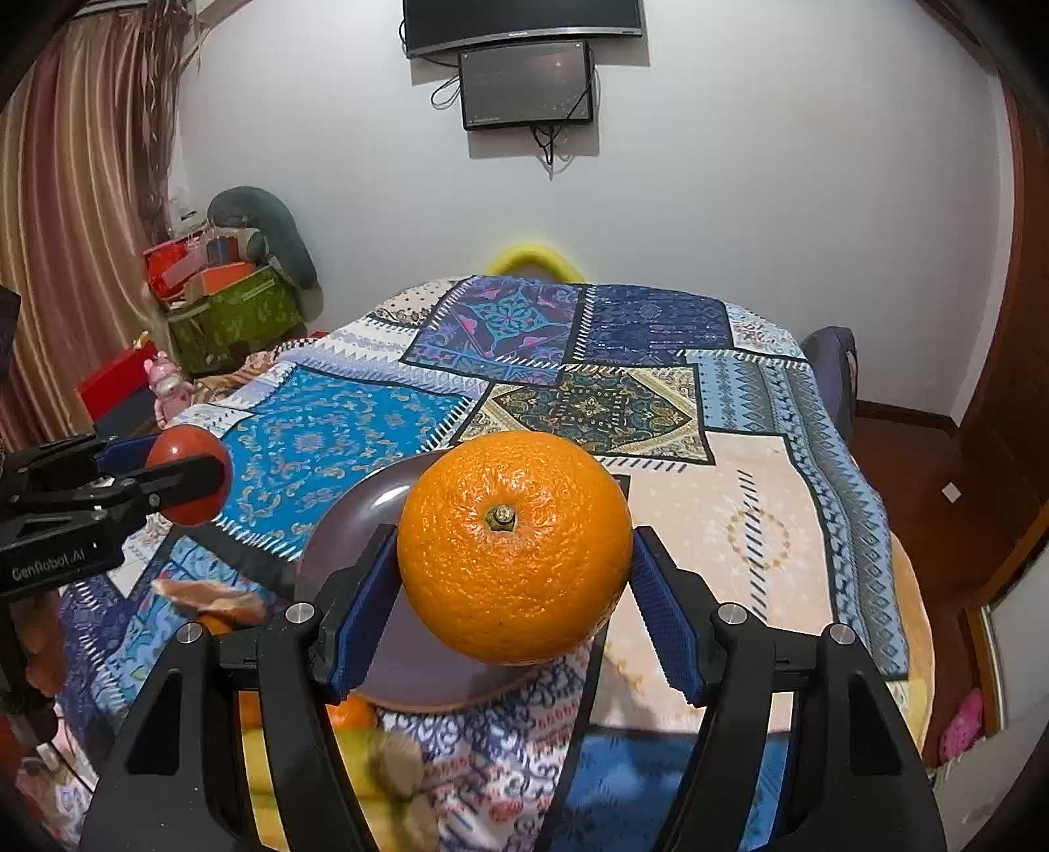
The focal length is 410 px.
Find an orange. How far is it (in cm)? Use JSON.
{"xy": [515, 527], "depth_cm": 9.2}
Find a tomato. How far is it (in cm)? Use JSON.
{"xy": [180, 442], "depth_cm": 13.8}
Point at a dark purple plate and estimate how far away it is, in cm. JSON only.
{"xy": [413, 676], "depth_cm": 19.5}
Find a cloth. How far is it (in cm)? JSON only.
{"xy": [715, 430], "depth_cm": 38.2}
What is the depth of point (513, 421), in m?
0.41
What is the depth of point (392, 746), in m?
0.13
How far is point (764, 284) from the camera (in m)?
1.12
